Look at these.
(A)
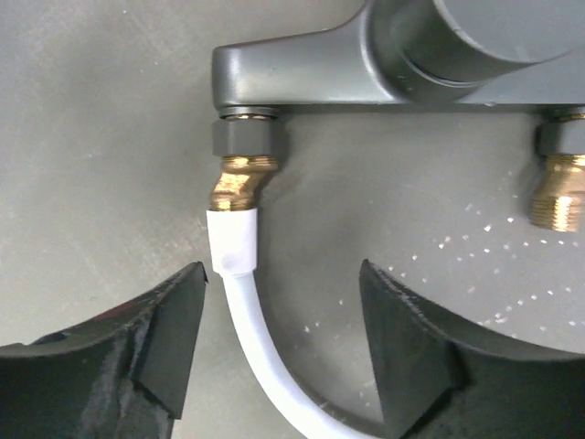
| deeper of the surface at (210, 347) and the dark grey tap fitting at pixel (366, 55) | The surface at (210, 347) |
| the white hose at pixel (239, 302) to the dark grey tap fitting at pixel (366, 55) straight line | 0.117 meters |
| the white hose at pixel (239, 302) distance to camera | 0.167 meters |
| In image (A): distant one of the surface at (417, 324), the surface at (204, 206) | The surface at (204, 206) |
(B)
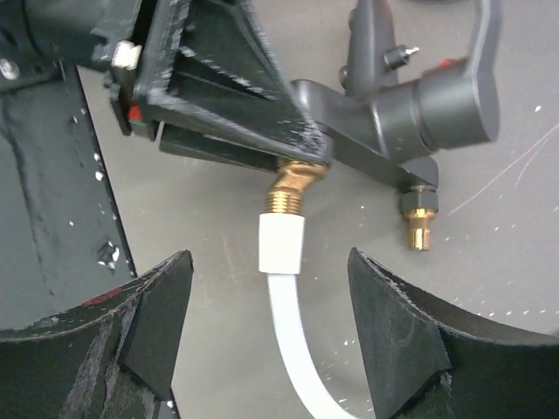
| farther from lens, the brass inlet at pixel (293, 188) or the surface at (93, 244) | The surface at (93, 244) |
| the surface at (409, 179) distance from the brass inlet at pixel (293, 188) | 0.131 meters |
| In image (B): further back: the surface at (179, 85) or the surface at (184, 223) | The surface at (184, 223) |
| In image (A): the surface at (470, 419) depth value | 0.064 meters |
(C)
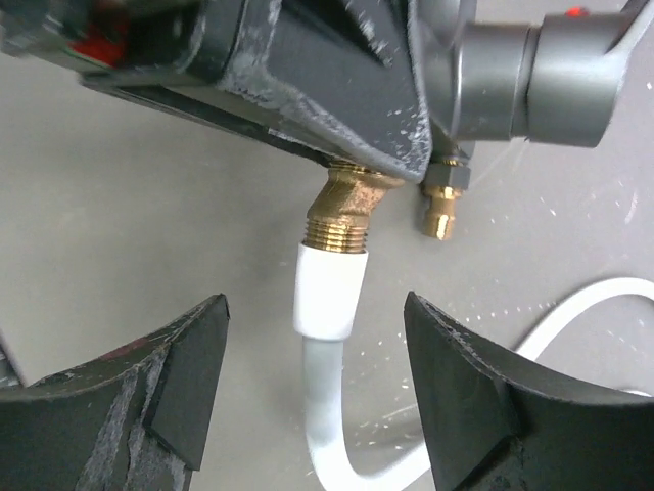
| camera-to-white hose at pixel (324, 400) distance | 0.129 meters |
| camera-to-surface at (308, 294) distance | 0.119 meters |
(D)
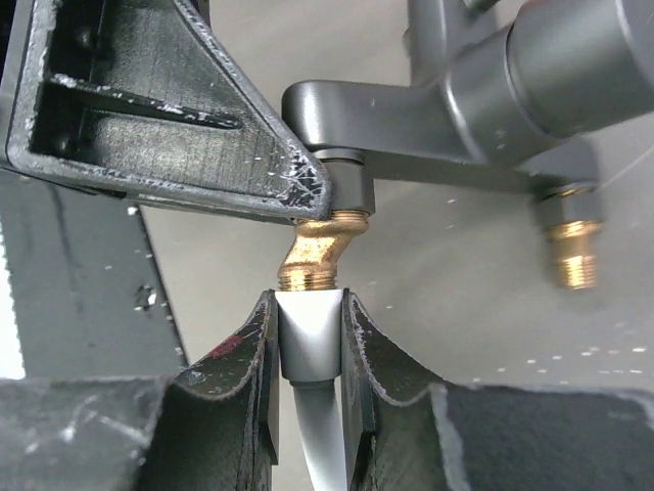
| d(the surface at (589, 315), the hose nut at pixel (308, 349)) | 0.164 meters |
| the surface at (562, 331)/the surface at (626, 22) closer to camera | The surface at (626, 22) |
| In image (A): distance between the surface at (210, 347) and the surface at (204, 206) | 0.072 meters |
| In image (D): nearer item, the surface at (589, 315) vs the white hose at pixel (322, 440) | The white hose at pixel (322, 440) |
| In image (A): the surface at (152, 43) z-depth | 0.169 meters |
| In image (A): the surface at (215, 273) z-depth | 0.178 meters |
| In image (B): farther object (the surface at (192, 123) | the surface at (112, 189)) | The surface at (112, 189) |
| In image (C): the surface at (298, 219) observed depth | 0.224 meters |
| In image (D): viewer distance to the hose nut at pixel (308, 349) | 0.123 meters |
